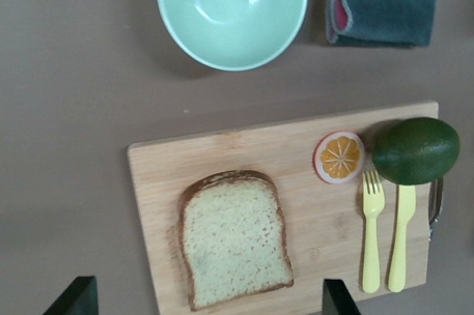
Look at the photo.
### From the camera's view, does the gripper sit left or right of the avocado?
left

### Direction check: does moving the avocado to the slice mean going left or right in the image?
left

### Is 40 cm forward too short, in the sense that the gripper's fingertips would stop short of the avocado?
no

### can you tell me if the slice is down or up from the avocado in the picture?
down

